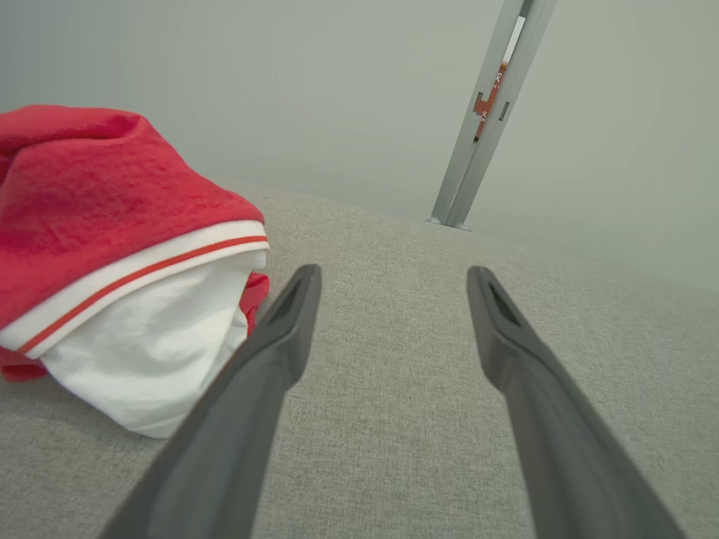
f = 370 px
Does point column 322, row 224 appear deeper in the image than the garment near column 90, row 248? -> yes
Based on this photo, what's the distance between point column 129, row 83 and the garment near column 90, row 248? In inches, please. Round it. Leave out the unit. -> 27
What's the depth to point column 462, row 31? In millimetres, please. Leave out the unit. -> 585
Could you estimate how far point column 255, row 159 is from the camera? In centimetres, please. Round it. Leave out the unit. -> 74
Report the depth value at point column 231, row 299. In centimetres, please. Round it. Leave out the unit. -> 21
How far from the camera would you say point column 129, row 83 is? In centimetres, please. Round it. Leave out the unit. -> 67
